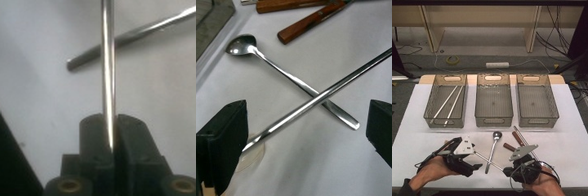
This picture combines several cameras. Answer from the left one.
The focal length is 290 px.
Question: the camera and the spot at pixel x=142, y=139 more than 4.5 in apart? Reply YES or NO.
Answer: NO

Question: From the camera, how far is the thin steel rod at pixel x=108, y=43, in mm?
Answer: 101

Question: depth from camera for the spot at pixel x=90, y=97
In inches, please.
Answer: 6.5

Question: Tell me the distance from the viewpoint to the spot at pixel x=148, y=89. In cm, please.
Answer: 16.4

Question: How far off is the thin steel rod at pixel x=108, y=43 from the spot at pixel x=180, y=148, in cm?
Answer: 7.5

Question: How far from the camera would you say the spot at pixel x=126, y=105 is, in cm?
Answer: 16.1

